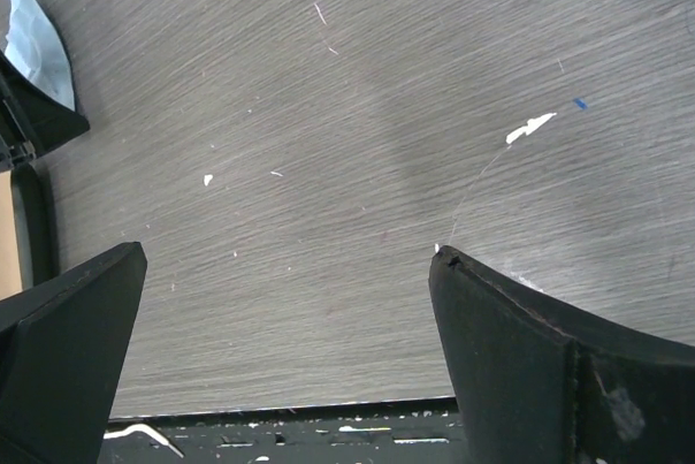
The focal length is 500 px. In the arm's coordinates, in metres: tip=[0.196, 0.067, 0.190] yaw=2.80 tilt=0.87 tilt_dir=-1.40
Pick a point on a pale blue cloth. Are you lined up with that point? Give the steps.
Pale blue cloth: pixel (35, 52)
Going straight down, the gripper lands at: (438, 185)
Offset right in the image ≈ -0.362 m
Offset up in the image ≈ 0.103 m
Image right, in the arm's axes = (cos(yaw), sin(yaw)) = (cos(2.80), sin(2.80)) = (-0.942, 0.335)
Image up, in the arm's axes = (-sin(yaw), cos(yaw)) = (-0.335, -0.942)
Move = offset right × image right + offset up × image up = -0.362 × (-0.942, 0.335) + 0.103 × (-0.335, -0.942) = (0.306, -0.218) m
Goal = tip + move = (0.196, 0.067) + (0.306, -0.218) = (0.502, -0.151) m
Length of the move = √(0.306² + (-0.218)²) = 0.376 m
Lined up (within 0.02 m)? 0.376 ≥ 0.02, so no
